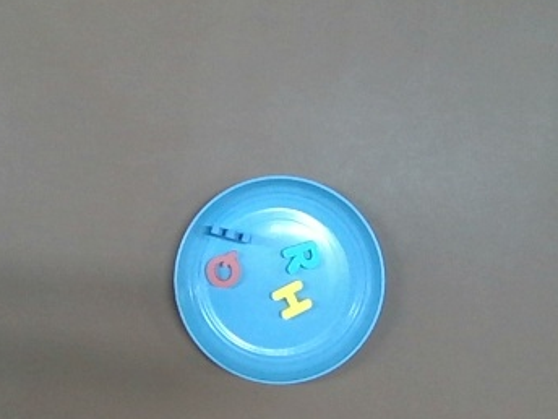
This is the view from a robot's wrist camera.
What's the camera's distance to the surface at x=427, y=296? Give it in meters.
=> 0.61m
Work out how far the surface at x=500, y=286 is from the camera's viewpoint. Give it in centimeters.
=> 62cm
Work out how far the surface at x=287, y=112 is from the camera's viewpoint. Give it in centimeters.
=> 61cm
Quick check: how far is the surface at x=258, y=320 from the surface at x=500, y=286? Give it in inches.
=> 9in
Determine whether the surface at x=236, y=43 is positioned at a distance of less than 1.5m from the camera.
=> yes
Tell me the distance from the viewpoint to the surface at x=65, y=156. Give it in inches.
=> 24in
